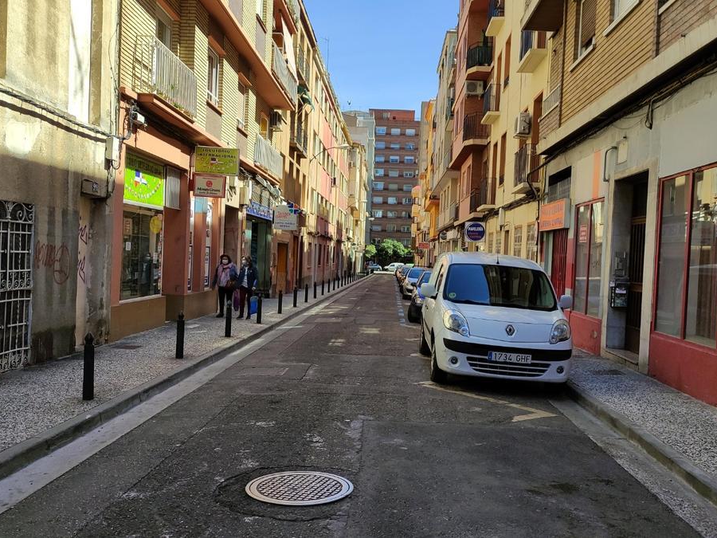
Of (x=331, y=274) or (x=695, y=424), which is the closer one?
(x=695, y=424)

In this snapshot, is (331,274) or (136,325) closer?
(136,325)

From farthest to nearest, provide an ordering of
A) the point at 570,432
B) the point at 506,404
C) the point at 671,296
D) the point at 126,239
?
1. the point at 126,239
2. the point at 671,296
3. the point at 506,404
4. the point at 570,432

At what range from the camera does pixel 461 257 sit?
402 inches

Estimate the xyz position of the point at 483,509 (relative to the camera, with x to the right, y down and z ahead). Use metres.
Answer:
(0.85, 1.63, 4.30)

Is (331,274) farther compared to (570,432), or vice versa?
(331,274)

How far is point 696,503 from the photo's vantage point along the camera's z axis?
15.5 ft

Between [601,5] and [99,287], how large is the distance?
1074cm

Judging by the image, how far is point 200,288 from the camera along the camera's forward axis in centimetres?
1642

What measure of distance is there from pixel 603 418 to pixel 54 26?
30.6 feet

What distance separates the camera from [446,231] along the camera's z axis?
39798mm

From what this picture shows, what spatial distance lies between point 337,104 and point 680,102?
135 feet

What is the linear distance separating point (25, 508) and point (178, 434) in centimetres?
184

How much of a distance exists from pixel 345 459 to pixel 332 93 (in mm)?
41881

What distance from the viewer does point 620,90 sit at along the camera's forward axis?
10659 millimetres

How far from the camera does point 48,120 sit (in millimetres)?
9229

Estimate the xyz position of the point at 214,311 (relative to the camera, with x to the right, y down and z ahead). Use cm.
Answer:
(-401, 118, 1796)

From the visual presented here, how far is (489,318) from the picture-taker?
844 cm

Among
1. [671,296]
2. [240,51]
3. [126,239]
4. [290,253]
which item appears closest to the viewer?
[671,296]

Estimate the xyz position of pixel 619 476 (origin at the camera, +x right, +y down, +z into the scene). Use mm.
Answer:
(2153, 1709, 5233)

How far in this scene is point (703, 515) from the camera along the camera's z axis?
4499mm

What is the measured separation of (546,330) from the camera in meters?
8.29

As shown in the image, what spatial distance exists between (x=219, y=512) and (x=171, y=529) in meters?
0.34
